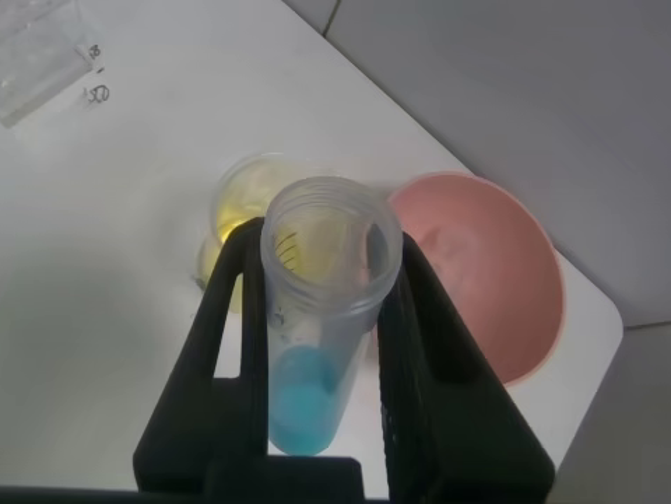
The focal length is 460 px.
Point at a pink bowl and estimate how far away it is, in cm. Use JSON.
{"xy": [484, 242], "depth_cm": 35.9}
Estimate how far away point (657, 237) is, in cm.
34.6
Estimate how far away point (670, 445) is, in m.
0.378
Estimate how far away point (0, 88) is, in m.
0.334
